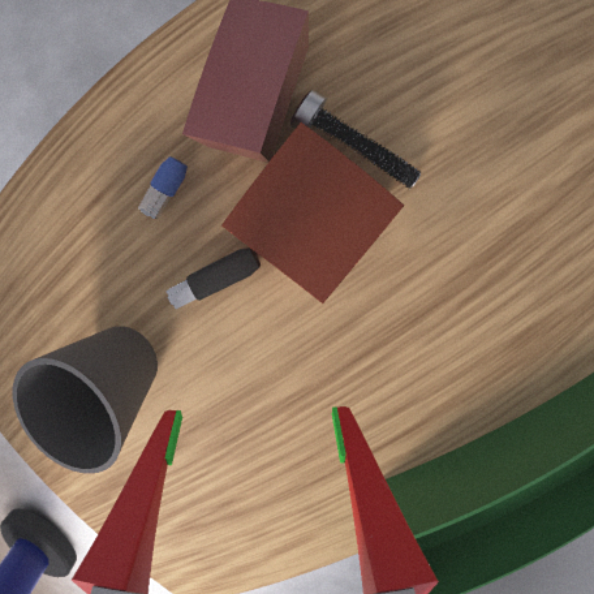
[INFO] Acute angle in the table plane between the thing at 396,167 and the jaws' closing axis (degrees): 33 deg
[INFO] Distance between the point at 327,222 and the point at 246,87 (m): 0.067 m
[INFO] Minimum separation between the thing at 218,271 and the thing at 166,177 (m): 0.036 m
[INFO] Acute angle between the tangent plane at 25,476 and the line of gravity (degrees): 90 deg
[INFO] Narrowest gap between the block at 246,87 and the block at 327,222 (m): 0.006 m
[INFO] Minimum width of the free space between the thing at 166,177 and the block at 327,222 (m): 0.038 m
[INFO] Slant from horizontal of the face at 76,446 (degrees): 82 deg
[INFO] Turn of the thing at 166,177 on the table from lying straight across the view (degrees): 55 deg
